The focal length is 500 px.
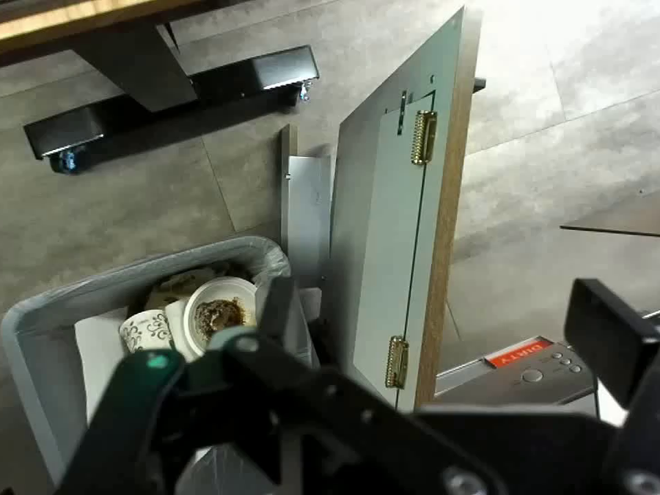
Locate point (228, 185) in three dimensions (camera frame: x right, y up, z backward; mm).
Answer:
(-251, 154, -1252)

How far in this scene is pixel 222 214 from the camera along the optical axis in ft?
4.125

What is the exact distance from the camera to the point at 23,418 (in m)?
1.224

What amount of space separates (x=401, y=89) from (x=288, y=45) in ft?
2.462

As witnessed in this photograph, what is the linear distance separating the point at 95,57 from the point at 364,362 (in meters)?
0.492

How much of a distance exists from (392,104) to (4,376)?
1.145 meters

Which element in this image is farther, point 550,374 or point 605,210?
point 605,210

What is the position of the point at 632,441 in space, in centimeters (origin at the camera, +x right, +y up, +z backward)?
(4.6, -2.9, -7.6)

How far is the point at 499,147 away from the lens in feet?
4.461

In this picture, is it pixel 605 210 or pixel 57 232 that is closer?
pixel 57 232

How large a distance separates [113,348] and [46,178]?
1.873ft

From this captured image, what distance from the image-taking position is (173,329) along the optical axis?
89.1cm

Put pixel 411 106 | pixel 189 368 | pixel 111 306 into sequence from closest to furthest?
pixel 189 368, pixel 411 106, pixel 111 306

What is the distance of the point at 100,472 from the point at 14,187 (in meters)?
1.314

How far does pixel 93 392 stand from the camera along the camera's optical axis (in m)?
0.769

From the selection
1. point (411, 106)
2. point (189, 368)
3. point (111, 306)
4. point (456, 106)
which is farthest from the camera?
point (111, 306)

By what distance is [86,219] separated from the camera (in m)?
1.211

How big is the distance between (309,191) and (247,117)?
27.9 cm

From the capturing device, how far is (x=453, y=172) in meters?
0.455

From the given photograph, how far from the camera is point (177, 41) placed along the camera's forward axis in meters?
1.200

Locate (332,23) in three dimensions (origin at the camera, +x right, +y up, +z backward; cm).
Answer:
(0.6, 55.4, -124.8)

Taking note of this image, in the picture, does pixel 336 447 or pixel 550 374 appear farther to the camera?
pixel 550 374

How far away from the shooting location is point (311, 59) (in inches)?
46.08
